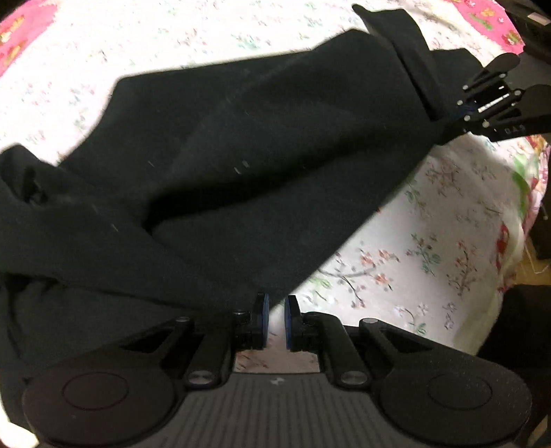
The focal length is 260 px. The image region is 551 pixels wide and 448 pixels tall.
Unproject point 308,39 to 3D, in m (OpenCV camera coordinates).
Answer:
(0.044, -0.248, 0.282)

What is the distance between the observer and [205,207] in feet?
0.618

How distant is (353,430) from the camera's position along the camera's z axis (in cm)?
3.7

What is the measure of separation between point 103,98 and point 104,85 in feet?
0.074

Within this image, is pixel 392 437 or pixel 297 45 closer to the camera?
pixel 392 437

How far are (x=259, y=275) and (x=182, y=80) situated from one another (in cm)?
20.1

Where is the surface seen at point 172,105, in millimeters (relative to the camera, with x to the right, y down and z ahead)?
(-94, -111, 209)

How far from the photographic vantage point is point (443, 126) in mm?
217

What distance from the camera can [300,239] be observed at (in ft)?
0.625

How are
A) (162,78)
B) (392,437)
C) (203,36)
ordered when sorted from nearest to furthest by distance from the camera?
(392,437), (162,78), (203,36)

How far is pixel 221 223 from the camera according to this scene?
18.7cm

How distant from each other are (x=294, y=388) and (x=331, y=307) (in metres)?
0.144

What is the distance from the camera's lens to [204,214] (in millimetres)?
188

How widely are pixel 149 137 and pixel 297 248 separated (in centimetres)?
15.9

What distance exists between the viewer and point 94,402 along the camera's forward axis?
0.119 ft

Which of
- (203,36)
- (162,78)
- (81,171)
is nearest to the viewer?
(81,171)

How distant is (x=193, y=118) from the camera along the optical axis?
208 mm

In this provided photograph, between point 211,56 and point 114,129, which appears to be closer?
point 114,129

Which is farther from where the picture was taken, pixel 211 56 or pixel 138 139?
pixel 211 56

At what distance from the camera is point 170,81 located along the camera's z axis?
21.5 centimetres

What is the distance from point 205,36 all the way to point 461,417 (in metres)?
0.384

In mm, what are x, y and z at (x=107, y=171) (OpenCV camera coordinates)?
(-145, -47, 188)

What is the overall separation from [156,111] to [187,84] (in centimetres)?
4.1
